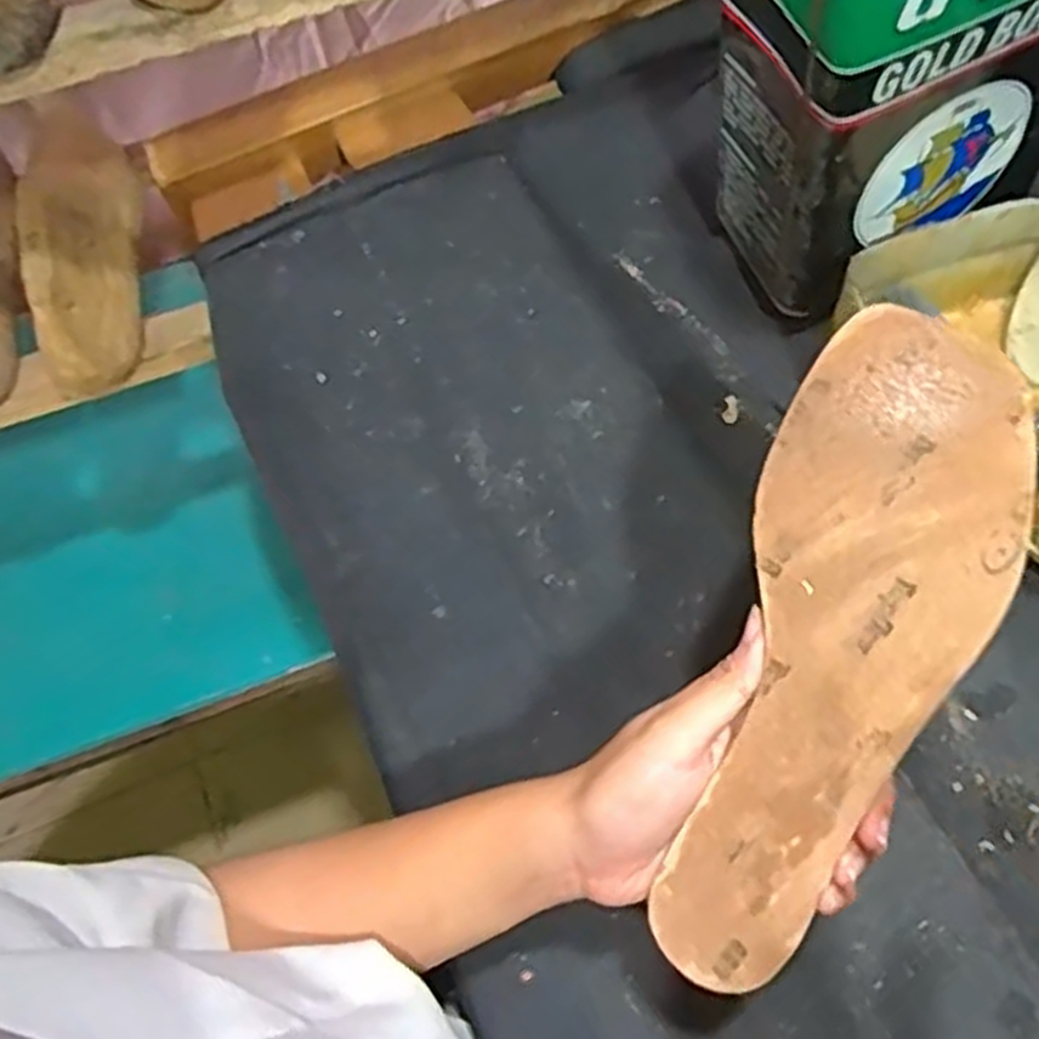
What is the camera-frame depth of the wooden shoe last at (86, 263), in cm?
61.3
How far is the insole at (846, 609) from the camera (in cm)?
32.5
